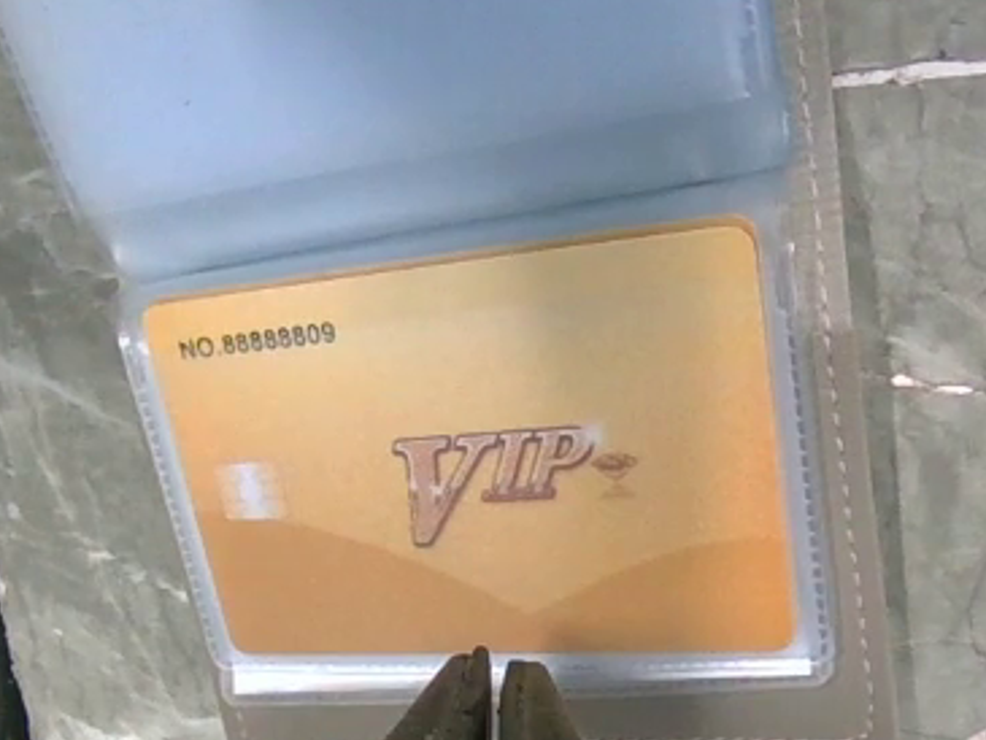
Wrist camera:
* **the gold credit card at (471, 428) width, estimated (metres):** 0.053
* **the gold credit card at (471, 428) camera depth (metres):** 0.153
